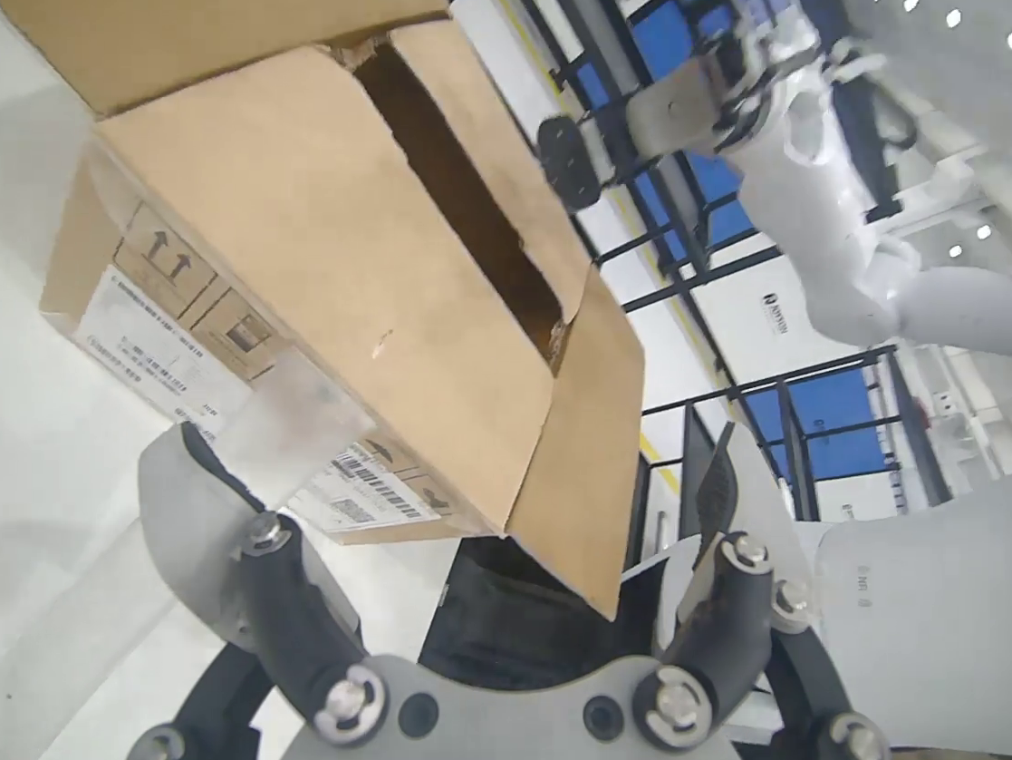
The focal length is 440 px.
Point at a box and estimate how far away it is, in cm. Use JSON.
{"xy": [360, 207], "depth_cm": 19.8}
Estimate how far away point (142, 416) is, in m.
0.245
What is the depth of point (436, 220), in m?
0.236
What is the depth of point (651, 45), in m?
2.287
